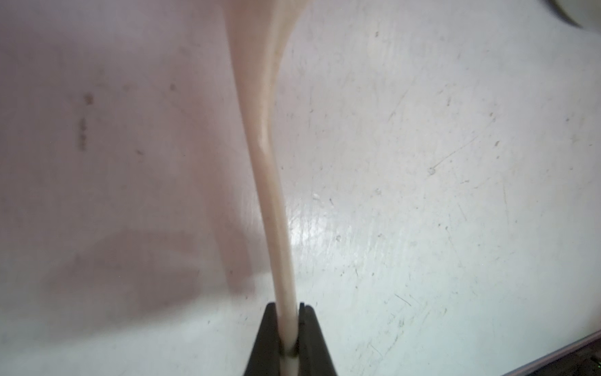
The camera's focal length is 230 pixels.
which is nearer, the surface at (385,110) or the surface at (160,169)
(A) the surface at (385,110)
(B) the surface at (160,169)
(B)
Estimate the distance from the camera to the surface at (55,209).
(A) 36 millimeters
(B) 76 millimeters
(B)
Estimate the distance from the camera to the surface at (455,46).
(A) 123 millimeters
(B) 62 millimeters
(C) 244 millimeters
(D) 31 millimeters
(A)
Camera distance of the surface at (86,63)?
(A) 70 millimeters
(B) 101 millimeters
(A)
